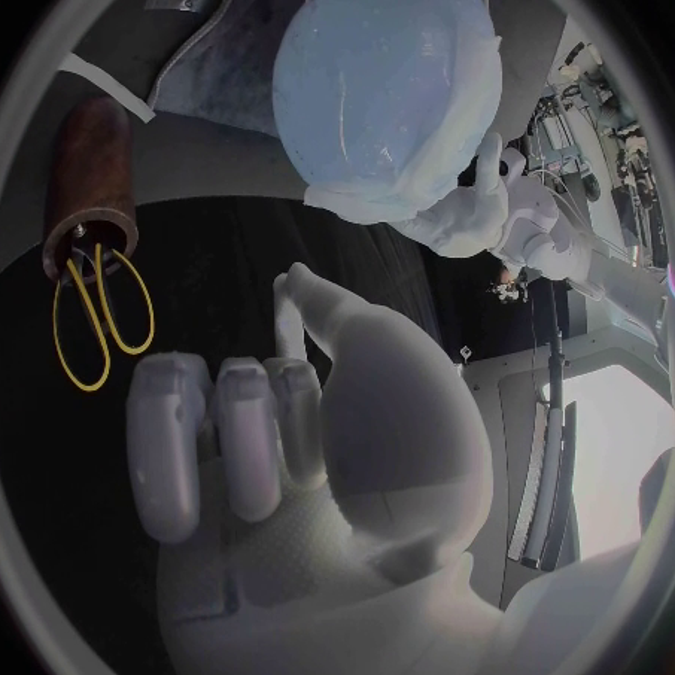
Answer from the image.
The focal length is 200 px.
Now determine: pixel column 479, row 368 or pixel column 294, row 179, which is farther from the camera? pixel column 479, row 368
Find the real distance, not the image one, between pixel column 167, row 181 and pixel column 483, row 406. approx. 247 centimetres
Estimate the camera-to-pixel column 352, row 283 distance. approx. 104 centimetres
